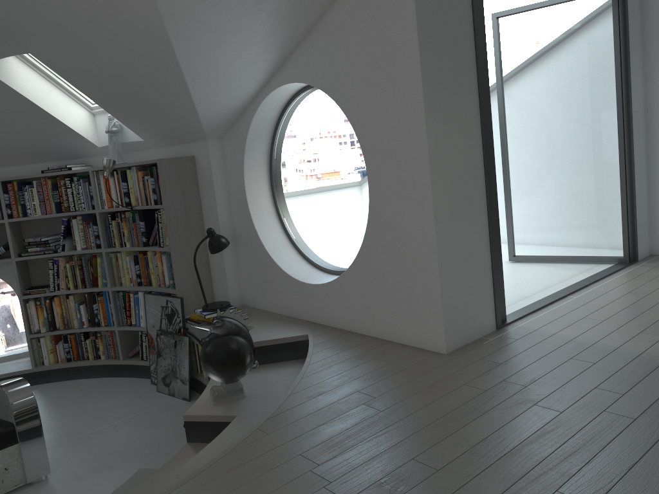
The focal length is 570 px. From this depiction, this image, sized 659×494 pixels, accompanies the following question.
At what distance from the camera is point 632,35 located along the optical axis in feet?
16.0

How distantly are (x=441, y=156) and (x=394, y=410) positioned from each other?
1.45 meters

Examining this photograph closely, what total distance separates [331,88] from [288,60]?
1.62ft

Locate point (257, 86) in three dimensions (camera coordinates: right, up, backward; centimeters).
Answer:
(-53, 107, -425)

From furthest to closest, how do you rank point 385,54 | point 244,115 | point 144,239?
point 144,239, point 244,115, point 385,54

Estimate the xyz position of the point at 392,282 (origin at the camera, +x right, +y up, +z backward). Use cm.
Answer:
(40, -33, -360)

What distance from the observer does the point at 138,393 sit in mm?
5125

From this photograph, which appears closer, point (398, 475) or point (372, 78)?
point (398, 475)

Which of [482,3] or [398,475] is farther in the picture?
[482,3]

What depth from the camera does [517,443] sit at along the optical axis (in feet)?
7.56

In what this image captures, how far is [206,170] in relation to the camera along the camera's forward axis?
492 centimetres

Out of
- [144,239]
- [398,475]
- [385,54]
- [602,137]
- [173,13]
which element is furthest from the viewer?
[602,137]

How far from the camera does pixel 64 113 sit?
5168mm

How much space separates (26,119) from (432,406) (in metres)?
4.39

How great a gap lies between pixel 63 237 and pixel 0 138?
1066 mm

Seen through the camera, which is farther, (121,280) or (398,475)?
(121,280)

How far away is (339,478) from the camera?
2.20 metres

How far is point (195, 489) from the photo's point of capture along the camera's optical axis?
2.24m

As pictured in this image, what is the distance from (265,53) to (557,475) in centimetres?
301

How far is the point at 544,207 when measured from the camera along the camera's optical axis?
2559cm

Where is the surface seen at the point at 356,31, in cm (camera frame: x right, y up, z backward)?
(16, 121, -347)

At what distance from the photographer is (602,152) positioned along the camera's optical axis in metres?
24.6

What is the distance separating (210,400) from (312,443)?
3.99ft
